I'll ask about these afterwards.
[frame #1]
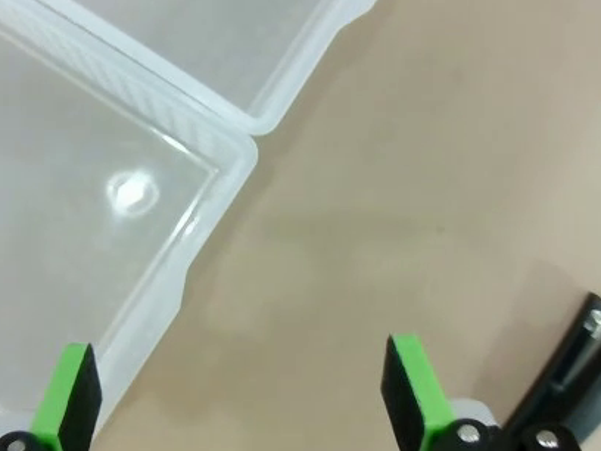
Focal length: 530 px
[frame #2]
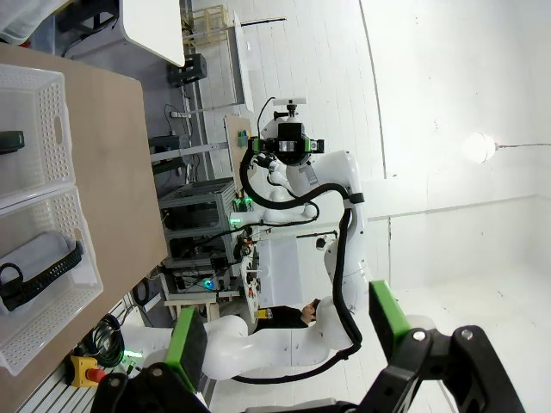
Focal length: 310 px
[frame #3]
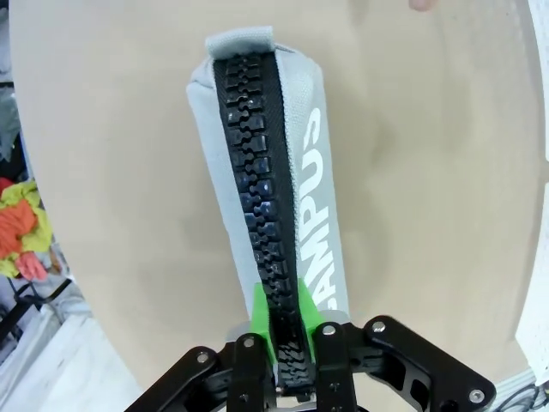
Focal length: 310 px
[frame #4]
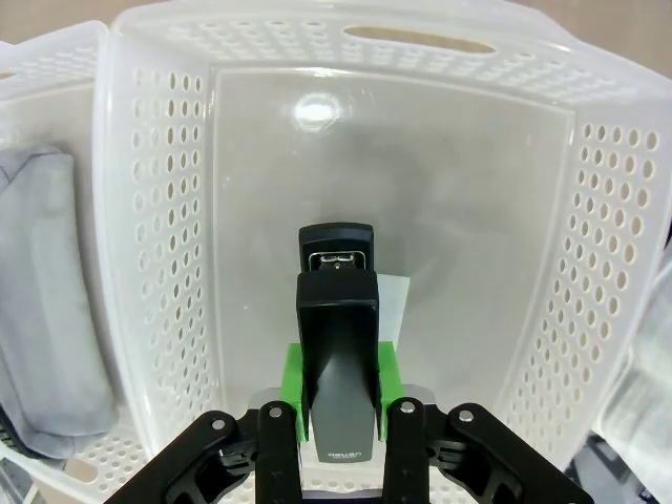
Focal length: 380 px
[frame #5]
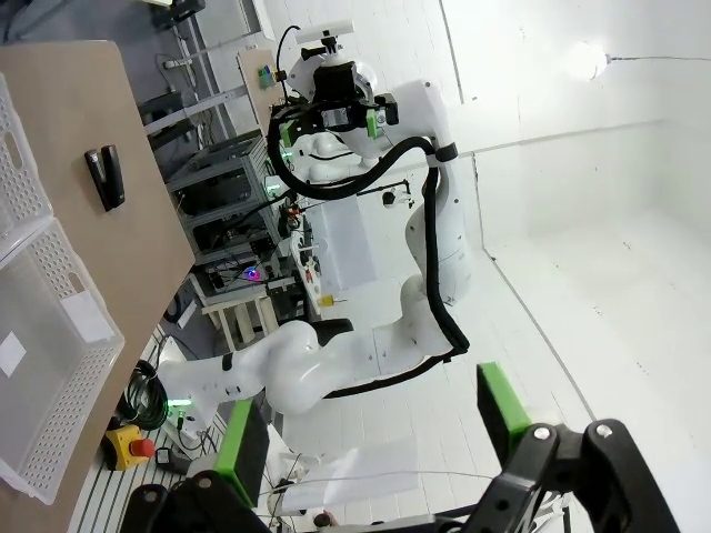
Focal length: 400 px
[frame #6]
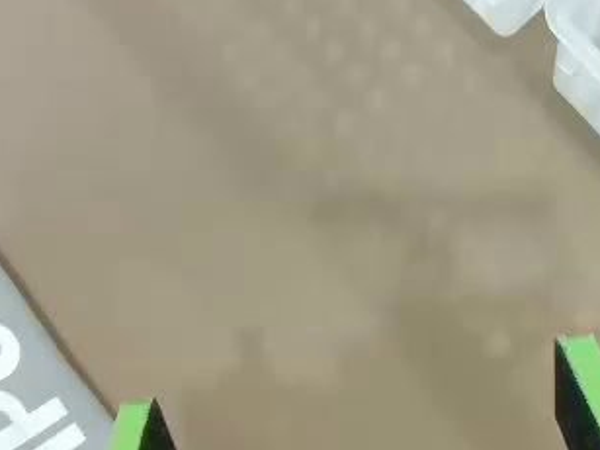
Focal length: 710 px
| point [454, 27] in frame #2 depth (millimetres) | 3069 |
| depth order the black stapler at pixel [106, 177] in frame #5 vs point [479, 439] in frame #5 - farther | point [479, 439] in frame #5 |
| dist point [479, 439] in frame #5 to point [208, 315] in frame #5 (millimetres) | 2065 |
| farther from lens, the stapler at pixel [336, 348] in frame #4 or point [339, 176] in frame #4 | point [339, 176] in frame #4 |
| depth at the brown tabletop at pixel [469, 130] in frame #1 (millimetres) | 292 |
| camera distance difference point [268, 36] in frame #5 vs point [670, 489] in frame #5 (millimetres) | 1223 |
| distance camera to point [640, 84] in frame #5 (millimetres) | 3135 |
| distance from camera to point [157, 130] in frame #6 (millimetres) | 263 |
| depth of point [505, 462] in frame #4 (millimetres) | 79 |
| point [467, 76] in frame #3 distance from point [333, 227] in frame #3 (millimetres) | 146 |
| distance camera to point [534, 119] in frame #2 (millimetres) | 3123 |
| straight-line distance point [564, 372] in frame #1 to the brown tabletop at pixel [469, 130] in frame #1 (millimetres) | 159 |
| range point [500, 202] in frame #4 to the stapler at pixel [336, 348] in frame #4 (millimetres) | 118 |
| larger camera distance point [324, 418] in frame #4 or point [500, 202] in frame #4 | point [500, 202] in frame #4 |
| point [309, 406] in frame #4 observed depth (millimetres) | 130 |
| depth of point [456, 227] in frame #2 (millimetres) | 3696 |
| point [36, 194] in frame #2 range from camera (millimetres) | 387 |
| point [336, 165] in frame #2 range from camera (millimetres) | 771 |
